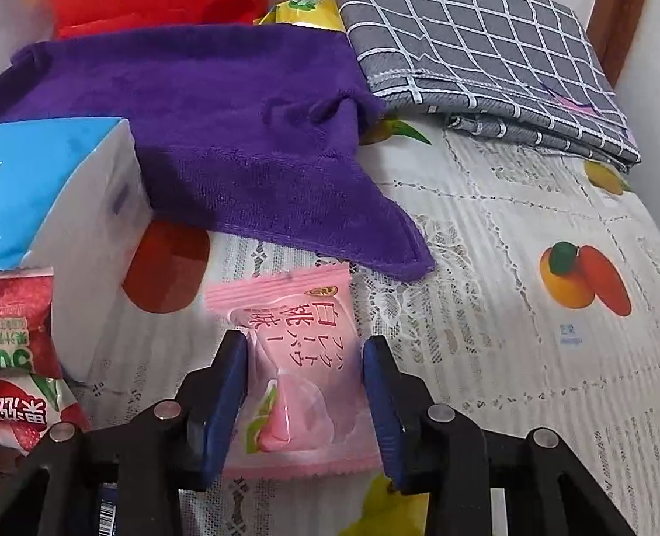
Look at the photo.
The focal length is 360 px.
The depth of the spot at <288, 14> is twenty-seven centimetres.
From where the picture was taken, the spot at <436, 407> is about eight centimetres away.
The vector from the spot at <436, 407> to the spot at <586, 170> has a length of thirty centimetres.
